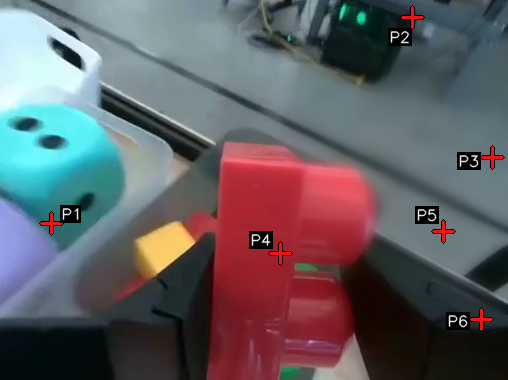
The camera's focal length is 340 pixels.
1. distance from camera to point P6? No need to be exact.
0.06 m.
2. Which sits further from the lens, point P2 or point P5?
Point P2.
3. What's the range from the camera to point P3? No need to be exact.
2.26 m.
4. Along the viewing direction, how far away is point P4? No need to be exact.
0.08 m.
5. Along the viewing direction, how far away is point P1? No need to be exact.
0.23 m.
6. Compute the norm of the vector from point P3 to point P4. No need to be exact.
2.69 m.
